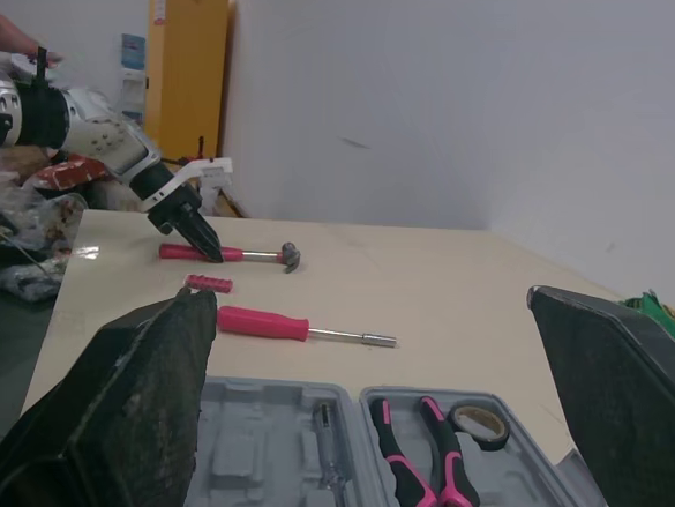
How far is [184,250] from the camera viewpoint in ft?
1.812

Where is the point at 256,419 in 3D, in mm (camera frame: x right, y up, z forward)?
(-54, -112, 305)

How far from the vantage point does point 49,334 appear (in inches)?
14.82

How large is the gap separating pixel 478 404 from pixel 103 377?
13.45 inches

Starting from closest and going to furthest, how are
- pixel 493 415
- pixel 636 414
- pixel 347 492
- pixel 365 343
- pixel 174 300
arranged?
pixel 636 414, pixel 174 300, pixel 347 492, pixel 493 415, pixel 365 343

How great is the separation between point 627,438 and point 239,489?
0.762 ft

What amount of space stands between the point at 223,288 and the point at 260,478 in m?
0.267

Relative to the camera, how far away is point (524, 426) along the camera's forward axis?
0.329m

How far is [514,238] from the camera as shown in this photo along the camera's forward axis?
91.1 centimetres

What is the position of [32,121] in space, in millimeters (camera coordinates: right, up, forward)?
(-276, 119, 413)

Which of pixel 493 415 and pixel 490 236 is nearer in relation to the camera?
pixel 493 415

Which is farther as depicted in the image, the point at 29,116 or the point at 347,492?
the point at 29,116

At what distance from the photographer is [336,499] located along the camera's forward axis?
0.822ft

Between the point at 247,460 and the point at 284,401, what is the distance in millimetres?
66

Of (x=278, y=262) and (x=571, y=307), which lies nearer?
(x=571, y=307)

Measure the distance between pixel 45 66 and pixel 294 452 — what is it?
40.4cm

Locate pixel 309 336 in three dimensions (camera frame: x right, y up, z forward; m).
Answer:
(-0.027, -0.081, 0.442)

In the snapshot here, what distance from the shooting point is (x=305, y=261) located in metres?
0.622

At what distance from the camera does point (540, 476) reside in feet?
0.951

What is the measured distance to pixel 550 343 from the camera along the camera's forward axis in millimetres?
91

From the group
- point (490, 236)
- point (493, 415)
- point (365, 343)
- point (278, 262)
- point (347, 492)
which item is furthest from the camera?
point (490, 236)

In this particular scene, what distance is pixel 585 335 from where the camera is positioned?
0.077 m

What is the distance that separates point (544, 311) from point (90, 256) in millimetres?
519
